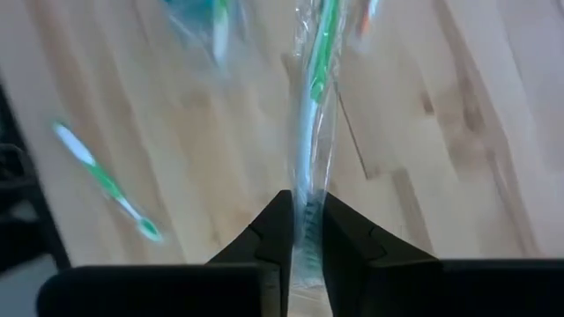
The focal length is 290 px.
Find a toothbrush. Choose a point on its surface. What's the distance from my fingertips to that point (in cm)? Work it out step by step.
Where the fingertips would meet: at (308, 206), depth ≈ 10.9 cm
Toothbrush: at (75, 145), depth ≈ 32.5 cm
Ahead = object depth − fingertip depth = 32.5 − 10.9 = 21.6 cm
Right of the fingertips ≈ -24.4 cm
Down from the fingertips ≈ -3.1 cm
Distance = √(ahead² + right² + down²) = √(21.6² + (-24.4)² + (-3.1)²) = 32.7 cm
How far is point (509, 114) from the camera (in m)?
0.29
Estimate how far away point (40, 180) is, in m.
0.34
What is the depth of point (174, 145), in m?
0.32
